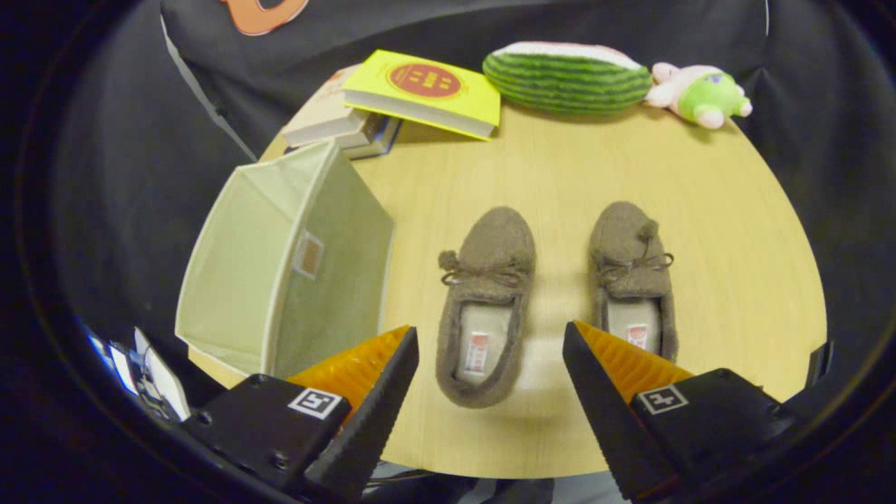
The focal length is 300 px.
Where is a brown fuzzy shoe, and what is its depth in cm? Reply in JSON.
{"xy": [488, 269], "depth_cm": 25.7}
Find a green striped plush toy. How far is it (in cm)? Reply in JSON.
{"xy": [561, 77], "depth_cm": 40.3}
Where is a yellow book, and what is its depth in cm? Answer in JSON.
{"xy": [403, 86], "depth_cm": 43.3}
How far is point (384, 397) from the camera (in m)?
0.084
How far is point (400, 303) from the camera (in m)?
0.326
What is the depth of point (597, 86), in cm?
39.9
